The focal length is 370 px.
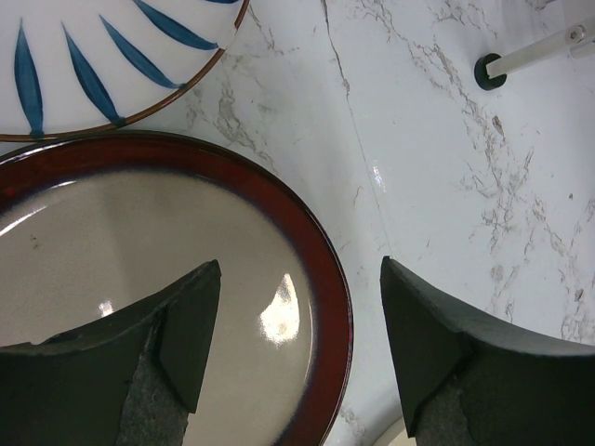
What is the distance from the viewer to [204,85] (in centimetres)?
18.4

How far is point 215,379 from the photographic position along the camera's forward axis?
0.628ft

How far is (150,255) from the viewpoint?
17.1 centimetres

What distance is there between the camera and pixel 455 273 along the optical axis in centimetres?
24.9

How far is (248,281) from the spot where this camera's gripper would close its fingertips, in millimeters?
50

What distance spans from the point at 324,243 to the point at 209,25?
0.394 ft

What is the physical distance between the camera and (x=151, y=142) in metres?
0.157

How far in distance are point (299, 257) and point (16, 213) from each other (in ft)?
0.418

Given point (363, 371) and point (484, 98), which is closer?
point (363, 371)

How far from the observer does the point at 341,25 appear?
21.0 centimetres

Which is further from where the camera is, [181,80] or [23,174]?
[181,80]

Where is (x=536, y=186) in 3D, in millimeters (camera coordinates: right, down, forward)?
(178, -29, 274)

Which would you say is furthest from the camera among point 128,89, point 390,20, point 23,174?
point 390,20

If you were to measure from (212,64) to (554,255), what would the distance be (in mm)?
285

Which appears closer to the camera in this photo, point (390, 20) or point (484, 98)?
point (390, 20)

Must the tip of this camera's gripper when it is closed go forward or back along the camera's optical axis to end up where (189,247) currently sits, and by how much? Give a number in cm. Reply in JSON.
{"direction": "forward", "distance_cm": 2.8}

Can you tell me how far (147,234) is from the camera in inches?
6.69

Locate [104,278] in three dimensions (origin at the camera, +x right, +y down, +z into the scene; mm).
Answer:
(-90, 24, 164)

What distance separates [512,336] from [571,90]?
29.8 cm

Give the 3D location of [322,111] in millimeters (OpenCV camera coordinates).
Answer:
(11, -65, 208)

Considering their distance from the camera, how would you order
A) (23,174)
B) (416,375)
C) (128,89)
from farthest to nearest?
(128,89) → (23,174) → (416,375)

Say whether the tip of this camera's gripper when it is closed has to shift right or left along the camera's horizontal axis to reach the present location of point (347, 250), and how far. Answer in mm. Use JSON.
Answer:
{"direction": "right", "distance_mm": 28}

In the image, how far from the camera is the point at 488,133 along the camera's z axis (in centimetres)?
25.4

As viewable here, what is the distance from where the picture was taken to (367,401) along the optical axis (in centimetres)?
22.8

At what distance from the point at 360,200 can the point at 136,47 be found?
140 millimetres

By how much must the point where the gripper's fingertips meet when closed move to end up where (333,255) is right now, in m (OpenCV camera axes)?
(0.017, -0.002, 0.039)

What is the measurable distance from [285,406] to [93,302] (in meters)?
0.114
